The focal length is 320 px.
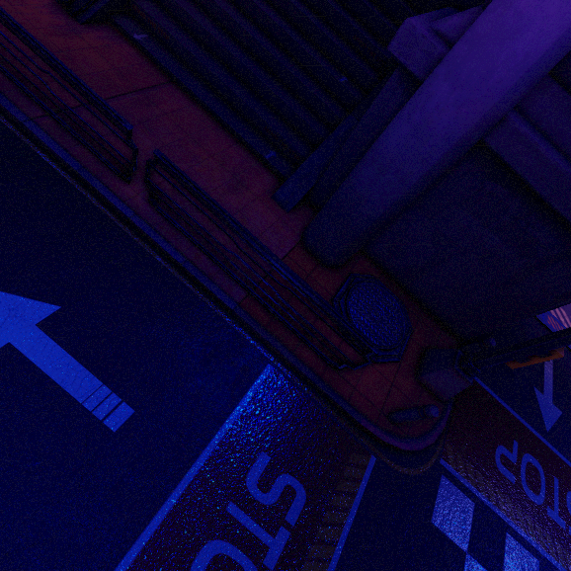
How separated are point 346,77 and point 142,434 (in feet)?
30.8

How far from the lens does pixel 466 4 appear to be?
6821mm

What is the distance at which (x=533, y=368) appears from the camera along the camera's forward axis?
30.6 ft

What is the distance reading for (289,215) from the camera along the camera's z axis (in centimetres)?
755

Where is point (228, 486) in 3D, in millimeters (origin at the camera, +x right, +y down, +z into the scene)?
(-841, 2986, 4626)

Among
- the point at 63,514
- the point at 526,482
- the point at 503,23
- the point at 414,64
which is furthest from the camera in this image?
the point at 526,482

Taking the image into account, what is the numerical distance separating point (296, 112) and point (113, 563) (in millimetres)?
9175

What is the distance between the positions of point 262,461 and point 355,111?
26.4 feet

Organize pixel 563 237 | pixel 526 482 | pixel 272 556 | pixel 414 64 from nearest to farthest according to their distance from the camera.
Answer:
pixel 272 556, pixel 414 64, pixel 563 237, pixel 526 482

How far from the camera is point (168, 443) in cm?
456

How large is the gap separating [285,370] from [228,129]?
6026mm

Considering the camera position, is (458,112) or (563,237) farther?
(563,237)

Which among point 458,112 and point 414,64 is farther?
point 414,64

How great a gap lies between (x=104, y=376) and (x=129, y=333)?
2.40 feet

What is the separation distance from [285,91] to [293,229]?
385 cm

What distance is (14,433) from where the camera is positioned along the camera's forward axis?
392cm

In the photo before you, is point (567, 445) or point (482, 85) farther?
point (567, 445)

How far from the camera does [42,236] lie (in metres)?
5.15

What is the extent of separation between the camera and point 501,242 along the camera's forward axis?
20.4ft

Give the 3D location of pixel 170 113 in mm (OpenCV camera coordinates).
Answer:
(-2651, -3965, 7400)

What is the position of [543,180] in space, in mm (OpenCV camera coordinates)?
(4129, -1675, 5064)

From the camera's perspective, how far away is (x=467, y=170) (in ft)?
19.0

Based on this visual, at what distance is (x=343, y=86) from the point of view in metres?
8.24
